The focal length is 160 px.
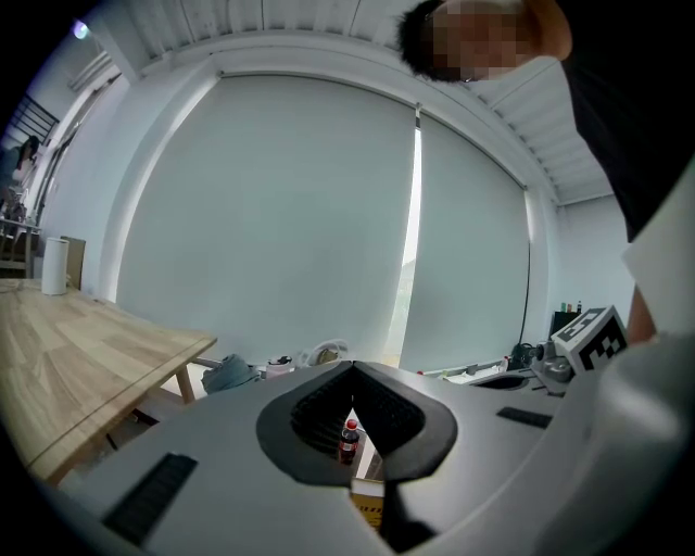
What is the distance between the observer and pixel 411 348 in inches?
36.51

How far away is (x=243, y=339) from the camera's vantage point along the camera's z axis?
730 millimetres

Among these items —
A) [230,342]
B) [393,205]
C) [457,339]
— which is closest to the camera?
[230,342]

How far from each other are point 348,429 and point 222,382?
572 mm

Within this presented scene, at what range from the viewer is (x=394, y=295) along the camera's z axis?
0.93 meters

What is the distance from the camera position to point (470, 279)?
1.04 m

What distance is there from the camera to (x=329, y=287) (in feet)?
2.75

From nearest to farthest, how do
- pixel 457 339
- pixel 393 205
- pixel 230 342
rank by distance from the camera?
1. pixel 230 342
2. pixel 393 205
3. pixel 457 339

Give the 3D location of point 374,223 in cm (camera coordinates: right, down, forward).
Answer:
(13.9, -32.4, 89.0)

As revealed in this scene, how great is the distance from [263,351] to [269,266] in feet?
1.44

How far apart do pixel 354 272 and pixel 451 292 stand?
0.68 meters

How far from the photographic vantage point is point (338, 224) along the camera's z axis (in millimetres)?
841

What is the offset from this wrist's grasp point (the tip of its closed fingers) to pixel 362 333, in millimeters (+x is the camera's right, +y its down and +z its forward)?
(63, 247, 783)

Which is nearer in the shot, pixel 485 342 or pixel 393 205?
pixel 393 205

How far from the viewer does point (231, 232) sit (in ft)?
2.32

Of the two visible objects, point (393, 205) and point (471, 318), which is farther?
point (471, 318)

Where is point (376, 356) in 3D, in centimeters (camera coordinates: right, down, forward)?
(16.0, 45.6, 92.2)

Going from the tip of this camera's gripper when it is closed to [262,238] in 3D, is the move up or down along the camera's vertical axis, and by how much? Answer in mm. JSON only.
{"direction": "up", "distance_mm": 263}

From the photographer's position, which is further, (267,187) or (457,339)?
(457,339)

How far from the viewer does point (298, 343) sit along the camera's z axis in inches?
31.61

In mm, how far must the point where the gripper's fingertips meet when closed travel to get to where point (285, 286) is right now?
748

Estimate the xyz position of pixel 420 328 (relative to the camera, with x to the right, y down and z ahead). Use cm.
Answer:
(43.7, 29.5, 94.0)

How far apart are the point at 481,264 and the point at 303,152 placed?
1453 mm

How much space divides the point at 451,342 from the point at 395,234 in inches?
33.24

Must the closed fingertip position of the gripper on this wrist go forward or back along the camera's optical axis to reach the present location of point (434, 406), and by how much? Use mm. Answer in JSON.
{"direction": "back", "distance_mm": 52}

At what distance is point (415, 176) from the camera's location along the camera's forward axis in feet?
3.11

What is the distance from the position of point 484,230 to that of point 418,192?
2.269 ft
